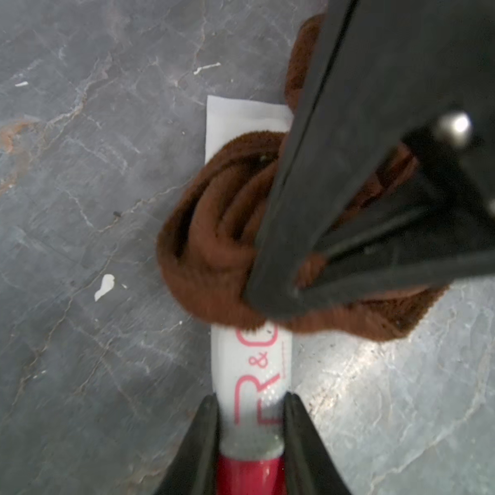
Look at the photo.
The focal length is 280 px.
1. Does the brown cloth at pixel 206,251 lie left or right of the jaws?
left
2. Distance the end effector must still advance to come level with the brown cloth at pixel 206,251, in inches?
roughly 0.6 in
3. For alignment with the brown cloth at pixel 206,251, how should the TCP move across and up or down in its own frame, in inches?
0.5 in to the left; 1.9 in up
